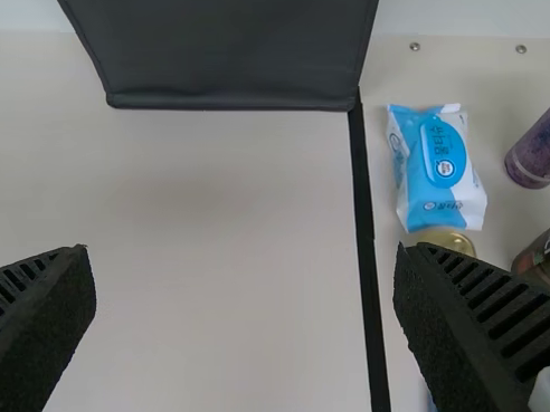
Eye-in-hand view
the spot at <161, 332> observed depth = 16.4 in
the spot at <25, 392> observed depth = 3.1 in
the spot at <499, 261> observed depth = 18.0 in
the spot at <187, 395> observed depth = 15.4 in
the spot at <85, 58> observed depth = 22.4 in
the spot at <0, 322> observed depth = 3.2 in
